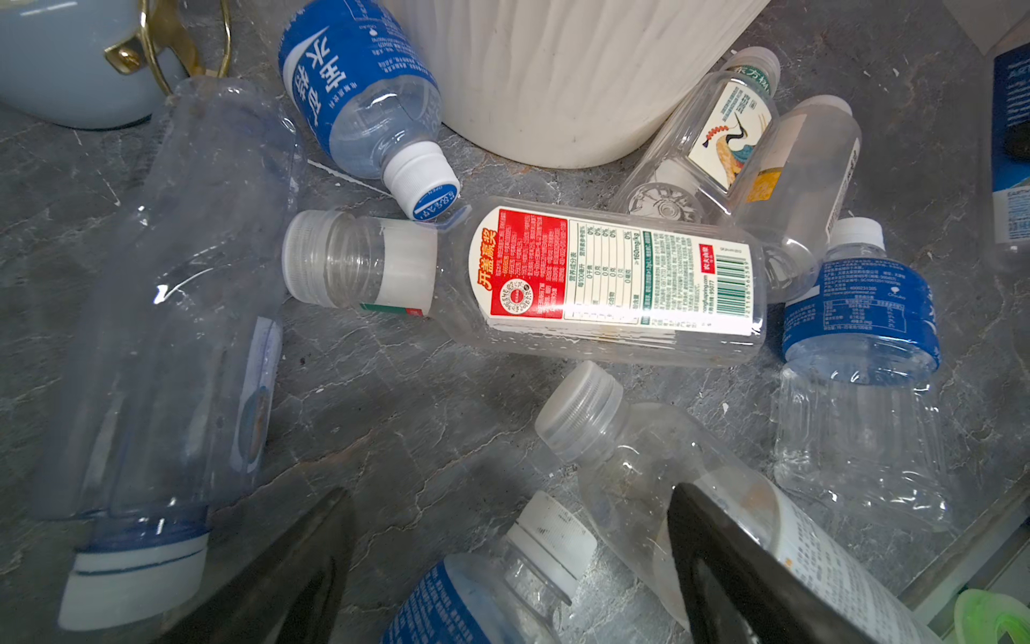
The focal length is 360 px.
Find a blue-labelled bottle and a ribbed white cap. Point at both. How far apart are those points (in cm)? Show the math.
Blue-labelled bottle: pixel (359, 83), depth ≈ 15.2 cm
Ribbed white cap: pixel (549, 533), depth ≈ 13.3 cm
Gap in the image plane ≈ 18.3 cm
Depth gap = 15.2 − 13.3 = 1.9 cm
Straight-line distance = √(gap in the image plane² + depth gap²) = √(18.3² + 1.9²) = 18.4 cm
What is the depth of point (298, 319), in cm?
17.8
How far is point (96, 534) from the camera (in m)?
0.108
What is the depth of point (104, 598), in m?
0.105
